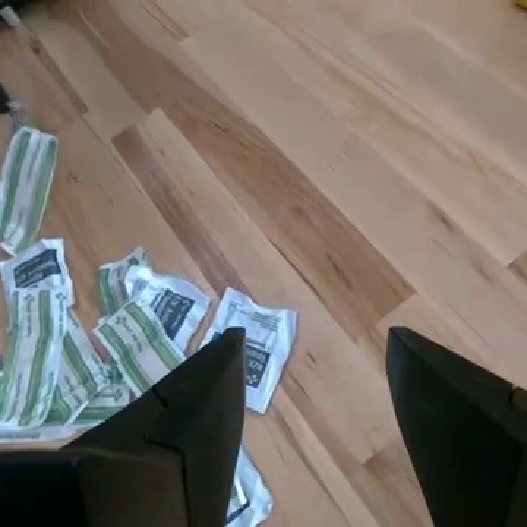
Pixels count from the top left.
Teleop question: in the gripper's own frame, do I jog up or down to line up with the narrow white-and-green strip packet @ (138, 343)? down
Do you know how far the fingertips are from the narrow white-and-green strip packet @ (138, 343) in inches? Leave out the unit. 7.5
